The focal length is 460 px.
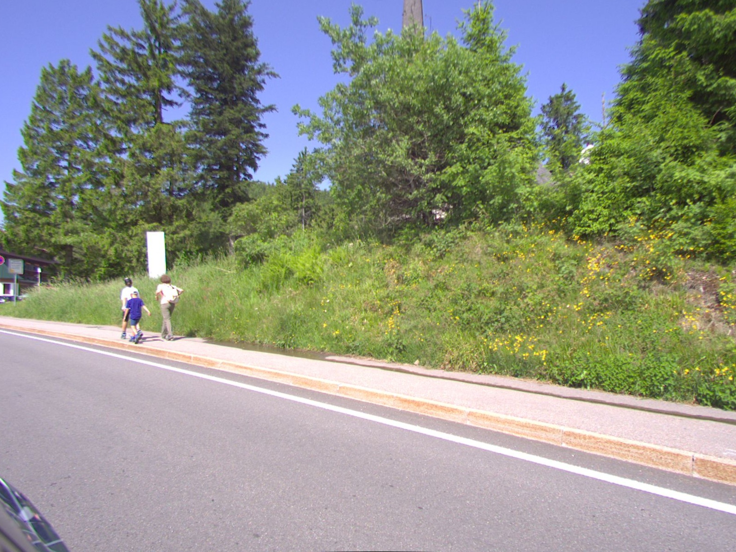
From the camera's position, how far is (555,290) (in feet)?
25.7

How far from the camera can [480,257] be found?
9.89 meters

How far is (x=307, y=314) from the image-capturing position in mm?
11256

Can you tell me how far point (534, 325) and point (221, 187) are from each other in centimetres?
3069

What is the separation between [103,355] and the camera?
396 inches

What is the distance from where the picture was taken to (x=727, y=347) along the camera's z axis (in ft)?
18.6

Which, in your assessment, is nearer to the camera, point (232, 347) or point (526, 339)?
point (526, 339)

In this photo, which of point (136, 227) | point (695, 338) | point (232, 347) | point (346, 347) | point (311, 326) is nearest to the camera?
point (695, 338)

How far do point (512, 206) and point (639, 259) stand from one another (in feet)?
9.88

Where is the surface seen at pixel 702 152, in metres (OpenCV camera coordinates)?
(6.23, -2.23, 8.36)

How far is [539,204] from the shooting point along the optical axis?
10585 mm

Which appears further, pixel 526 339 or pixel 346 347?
pixel 346 347

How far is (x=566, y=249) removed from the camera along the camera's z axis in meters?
8.56

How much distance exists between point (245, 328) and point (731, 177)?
1077 centimetres

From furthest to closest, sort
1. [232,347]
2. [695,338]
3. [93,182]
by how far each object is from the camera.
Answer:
[93,182], [232,347], [695,338]

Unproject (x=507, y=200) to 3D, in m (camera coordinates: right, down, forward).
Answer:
(3.20, -1.69, 10.45)

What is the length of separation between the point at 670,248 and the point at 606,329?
1738 millimetres

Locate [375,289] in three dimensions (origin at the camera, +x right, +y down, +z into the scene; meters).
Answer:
(0.18, 0.32, 11.27)

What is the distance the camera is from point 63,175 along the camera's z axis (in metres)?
35.3

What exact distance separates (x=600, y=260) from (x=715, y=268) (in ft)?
5.68

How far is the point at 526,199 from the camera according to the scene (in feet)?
36.5

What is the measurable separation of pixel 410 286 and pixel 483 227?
7.41 ft

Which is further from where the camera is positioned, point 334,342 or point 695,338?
point 334,342
